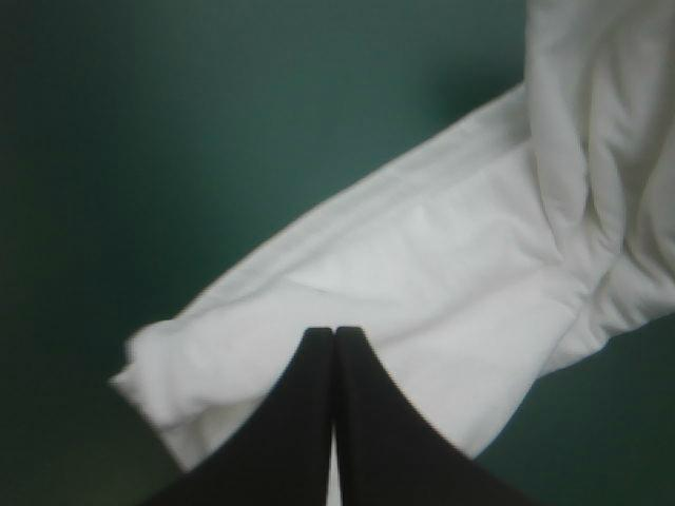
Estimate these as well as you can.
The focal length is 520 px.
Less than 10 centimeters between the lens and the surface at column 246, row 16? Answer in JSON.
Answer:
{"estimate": false}
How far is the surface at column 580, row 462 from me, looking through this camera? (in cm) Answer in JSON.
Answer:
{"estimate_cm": 26}
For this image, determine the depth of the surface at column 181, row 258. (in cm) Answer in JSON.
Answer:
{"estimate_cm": 26}
